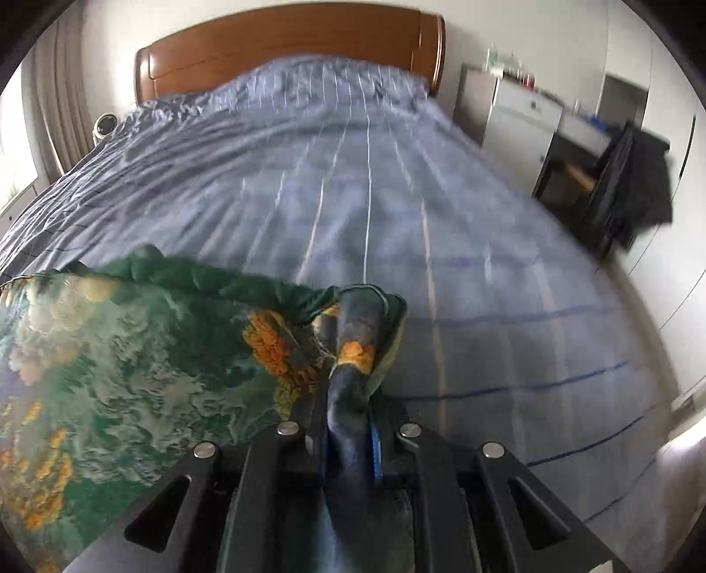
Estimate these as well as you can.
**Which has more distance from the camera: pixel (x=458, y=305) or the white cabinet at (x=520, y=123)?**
white cabinet at (x=520, y=123)

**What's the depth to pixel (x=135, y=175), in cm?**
37.7

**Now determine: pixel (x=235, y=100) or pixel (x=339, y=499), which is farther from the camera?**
pixel (x=235, y=100)

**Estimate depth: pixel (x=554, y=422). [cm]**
12.8

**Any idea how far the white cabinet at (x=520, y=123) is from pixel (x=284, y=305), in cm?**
144.9

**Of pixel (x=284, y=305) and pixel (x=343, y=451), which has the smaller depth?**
pixel (x=343, y=451)

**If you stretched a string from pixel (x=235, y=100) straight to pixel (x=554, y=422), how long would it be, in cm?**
129.7

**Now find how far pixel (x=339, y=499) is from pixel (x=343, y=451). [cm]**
1.5

